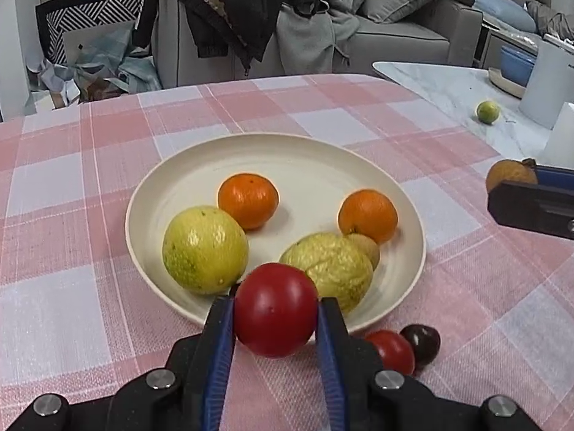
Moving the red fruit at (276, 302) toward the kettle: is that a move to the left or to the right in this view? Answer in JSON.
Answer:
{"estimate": "right"}
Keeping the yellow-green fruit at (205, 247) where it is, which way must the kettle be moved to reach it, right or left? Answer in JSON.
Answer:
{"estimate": "left"}
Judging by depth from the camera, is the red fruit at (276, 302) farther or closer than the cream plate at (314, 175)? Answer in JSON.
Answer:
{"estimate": "closer"}
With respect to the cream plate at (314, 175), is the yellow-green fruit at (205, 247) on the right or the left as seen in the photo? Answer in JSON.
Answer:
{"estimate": "left"}
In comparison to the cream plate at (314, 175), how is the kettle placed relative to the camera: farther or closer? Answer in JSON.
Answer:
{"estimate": "farther"}
